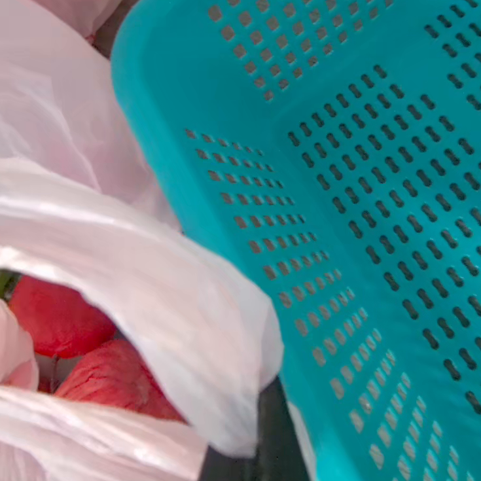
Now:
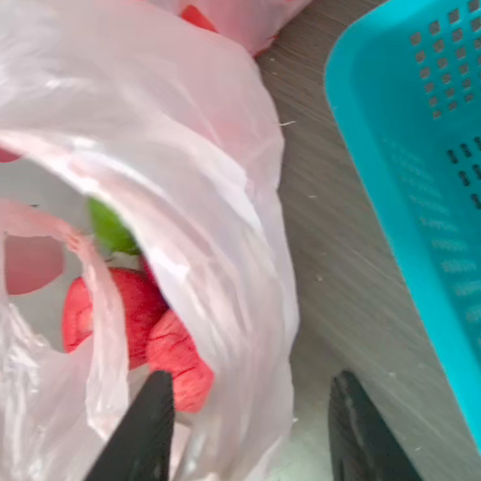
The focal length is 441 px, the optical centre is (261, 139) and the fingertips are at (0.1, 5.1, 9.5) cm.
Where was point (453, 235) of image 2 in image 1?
[296, 224]
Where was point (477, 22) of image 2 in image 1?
out of view
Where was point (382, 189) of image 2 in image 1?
[185, 196]
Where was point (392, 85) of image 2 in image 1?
[203, 71]
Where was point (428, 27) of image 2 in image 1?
out of view
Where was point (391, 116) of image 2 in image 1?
[209, 107]
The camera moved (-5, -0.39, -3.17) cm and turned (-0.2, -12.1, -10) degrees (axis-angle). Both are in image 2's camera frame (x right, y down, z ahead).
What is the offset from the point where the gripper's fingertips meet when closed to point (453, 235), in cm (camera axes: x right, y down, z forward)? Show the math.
Match in image 1: (296, 224)
Lens distortion: small
Corrected for the turn = (296, 224) rotated by (0.2, 12.1, 10) degrees = (376, 239)
Shift in x = 376 - 453 = -77 px
Pixels from centre = 376 - 261 = 115 px
Depth = (focal length * move right - pixels from centre * move ahead) / shift = (441 * (-5) - 115 * (-3.17)) / (-77) = (-2205 - (-364.55)) / (-77) = -1840.45 / (-77) = 23.9 cm
Right of the camera ≈ 10.5 cm
Down from the camera ≈ 4.9 cm
Offset = (right, down, depth) - fingertips = (10.5, 4.9, 23.9) - (0.1, 5.1, 9.5) = (10.4, -0.2, 14.4) cm
If I closed now, would that point be between the fingertips? no
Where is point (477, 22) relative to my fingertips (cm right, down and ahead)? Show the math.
Match in image 1: out of view, so can't triangulate
Depth by eye ≈ 23.1 cm
Right of the camera ≈ 11.4 cm
Down from the camera ≈ -5.7 cm
Offset = (right, down, depth) - fingertips = (11.4, -5.7, 23.1) - (0.1, 5.1, 9.5) = (11.3, -10.8, 13.6) cm
If I closed now, would that point be between the fingertips? no
